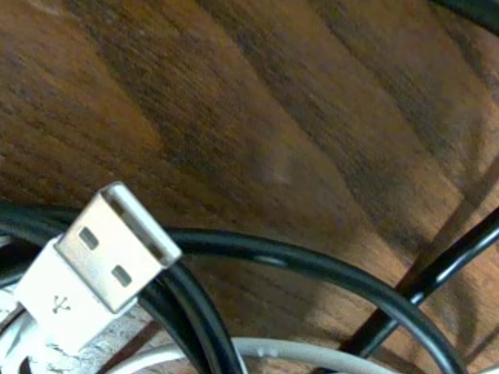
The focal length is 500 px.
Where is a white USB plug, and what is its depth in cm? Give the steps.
Position in the image: (96, 265)
Endpoints: (60, 235), (131, 304)
Apparent size = √((131 − 60)² + (304 − 235)²) = 99 px
Actual size ≈ 1.3 cm
Distance from the camera = focal length × actual size ÷ apparent size = 500 × 1.3 ÷ 99 = 6.6 cm
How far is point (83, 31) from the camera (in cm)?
7.0
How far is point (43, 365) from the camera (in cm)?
9.7
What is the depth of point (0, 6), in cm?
6.6
